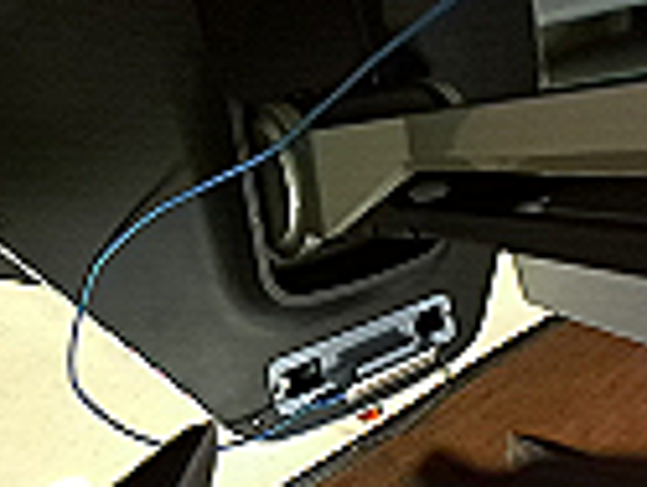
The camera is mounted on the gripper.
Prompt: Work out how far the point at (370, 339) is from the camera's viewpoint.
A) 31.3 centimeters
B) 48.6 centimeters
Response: B) 48.6 centimeters

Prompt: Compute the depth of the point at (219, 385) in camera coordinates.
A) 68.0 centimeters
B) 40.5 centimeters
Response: B) 40.5 centimeters

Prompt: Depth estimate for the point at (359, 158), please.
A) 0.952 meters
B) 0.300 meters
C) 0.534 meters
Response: B) 0.300 meters

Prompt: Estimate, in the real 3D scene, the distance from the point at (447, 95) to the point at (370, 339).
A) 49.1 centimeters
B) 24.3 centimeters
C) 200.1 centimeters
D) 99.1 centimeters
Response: B) 24.3 centimeters

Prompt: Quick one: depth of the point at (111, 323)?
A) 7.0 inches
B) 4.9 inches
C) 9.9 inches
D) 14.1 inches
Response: D) 14.1 inches

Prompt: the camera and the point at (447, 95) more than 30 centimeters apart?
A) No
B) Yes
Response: B) Yes

